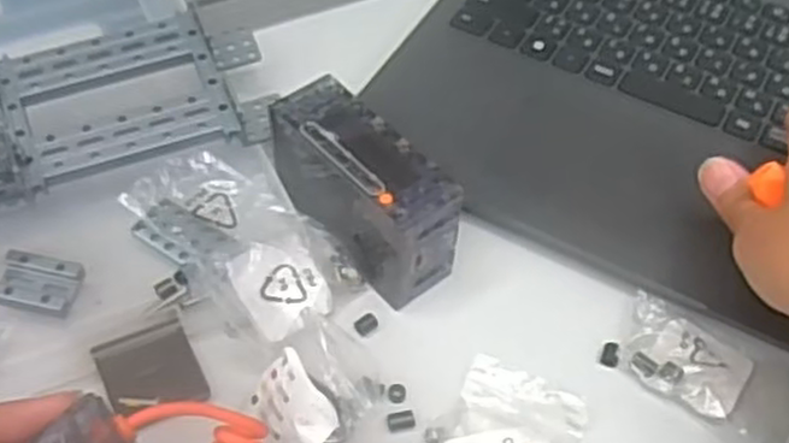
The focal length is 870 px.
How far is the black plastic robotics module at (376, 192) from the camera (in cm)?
36.8
